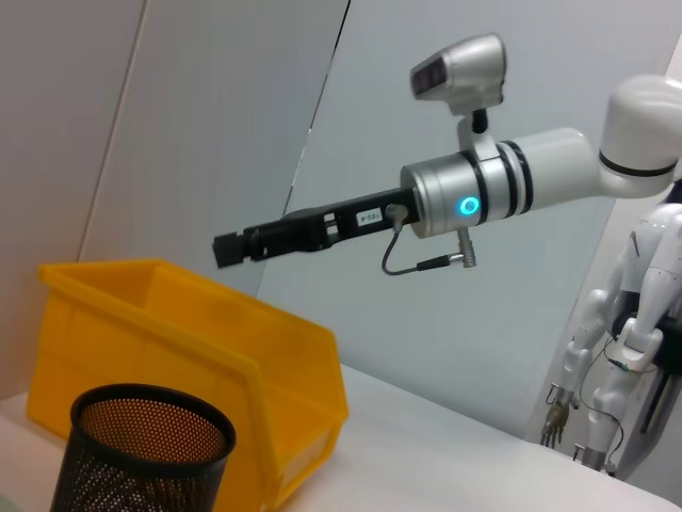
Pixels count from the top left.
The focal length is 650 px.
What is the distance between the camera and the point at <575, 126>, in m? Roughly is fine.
roughly 0.78 meters

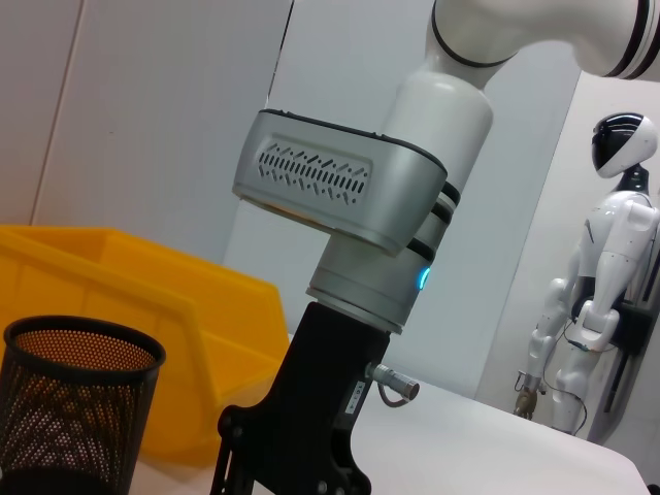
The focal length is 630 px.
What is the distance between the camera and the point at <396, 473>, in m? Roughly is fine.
roughly 0.53 meters

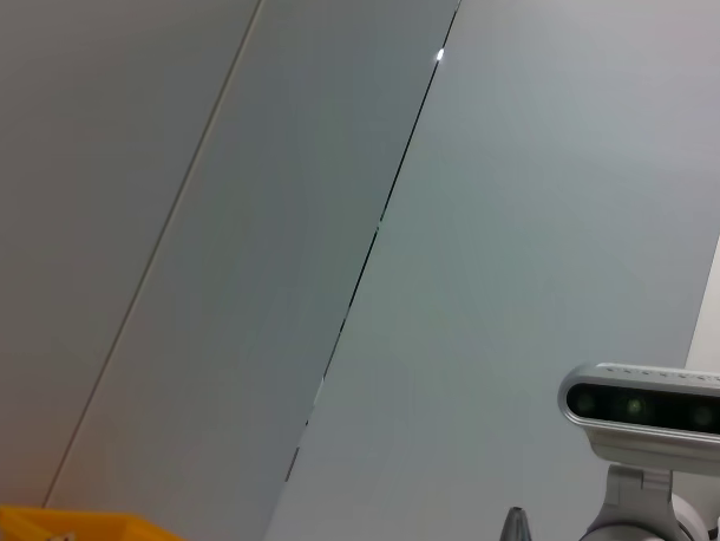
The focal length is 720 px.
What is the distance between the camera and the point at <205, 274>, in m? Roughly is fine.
roughly 0.64 meters

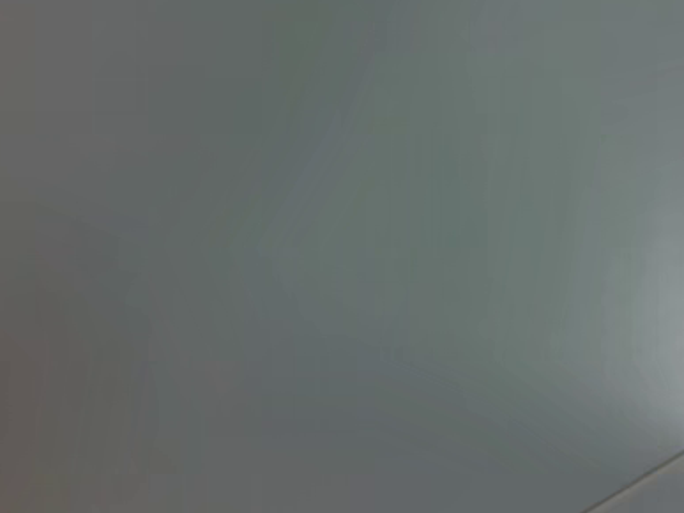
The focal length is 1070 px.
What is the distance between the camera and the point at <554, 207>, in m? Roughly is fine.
roughly 0.54 meters

